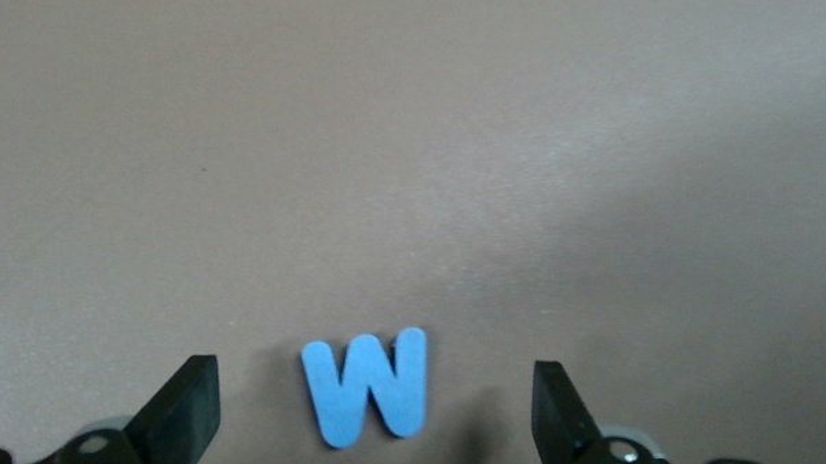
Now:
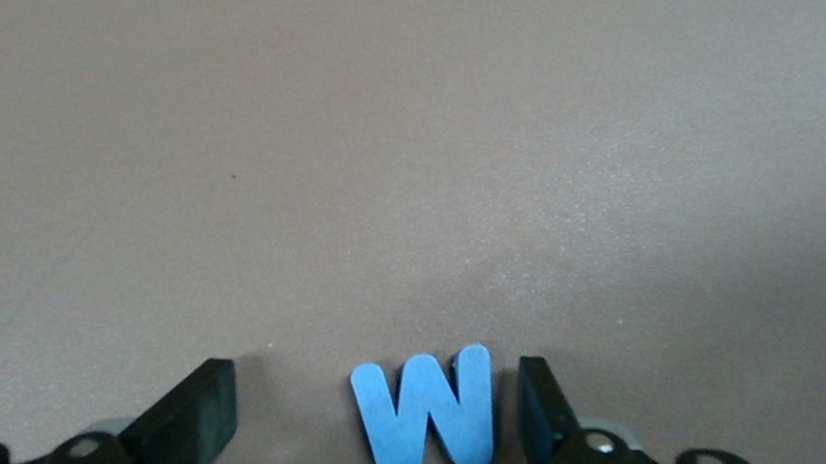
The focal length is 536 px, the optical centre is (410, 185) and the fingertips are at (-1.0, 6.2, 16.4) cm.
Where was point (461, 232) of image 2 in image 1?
[408, 227]
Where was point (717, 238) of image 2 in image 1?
[636, 241]
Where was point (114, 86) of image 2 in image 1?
[96, 80]
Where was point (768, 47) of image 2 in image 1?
[697, 69]
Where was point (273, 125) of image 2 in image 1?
[242, 124]
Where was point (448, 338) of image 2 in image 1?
[390, 321]
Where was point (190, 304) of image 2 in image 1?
[160, 284]
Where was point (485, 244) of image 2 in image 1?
[429, 239]
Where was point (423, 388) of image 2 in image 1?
[365, 364]
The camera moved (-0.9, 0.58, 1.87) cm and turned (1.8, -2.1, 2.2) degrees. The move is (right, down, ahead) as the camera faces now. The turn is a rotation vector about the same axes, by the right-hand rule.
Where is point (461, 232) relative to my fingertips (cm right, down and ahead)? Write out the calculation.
Match in image 1: (408, 227)
Lens distortion: small
With the camera's turn undone = (408, 227) rotated by (-1.8, 2.1, -2.2) degrees = (430, 244)
Shift in x = 430 − 461 = -31 px
Pixels from centre = 430 − 410 = 20 px
Depth = (focal length × move right − pixels from centre × move ahead) / shift = (536 × (-0.9) − 20 × 1.87) / (-31) = (-482.4 − 37.4) / (-31) = -519.8 / (-31) = 16.8 cm
Right of the camera = (x − centre x) × depth / focal length = (461 − 410) × 16.8 / 536 = 1.6 cm
Down from the camera = (y − centre y) × depth / focal length = (232 − 185) × 16.8 / 536 = 1.5 cm
From the fingertips = (right, down, depth) − fingertips = (1.6, 1.5, 16.8) − (-1.0, 6.2, 16.4) = (2.6, -4.7, 0.4) cm
Would the fingertips close on that exact spot? no
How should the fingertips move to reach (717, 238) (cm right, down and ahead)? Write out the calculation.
Match in image 1: (636, 241)
Lens distortion: small
With the camera's turn undone = (636, 241) rotated by (-1.8, 2.1, -2.2) degrees = (663, 250)
Shift in x = 663 − 717 = -54 px
Pixels from centre = 663 − 410 = 253 px
Depth = (focal length × move right − pixels from centre × move ahead) / shift = (536 × (-0.9) − 253 × 1.87) / (-54) = (-482.4 − 473.11) / (-54) = -955.51 / (-54) = 17.7 cm
Right of the camera ≈ 10.3 cm
Down from the camera ≈ 1.8 cm
From the fingertips = (right, down, depth) − fingertips = (10.3, 1.8, 17.7) − (-1.0, 6.2, 16.4) = (11.3, -4.4, 1.3) cm
Would the fingertips close on that exact spot? no
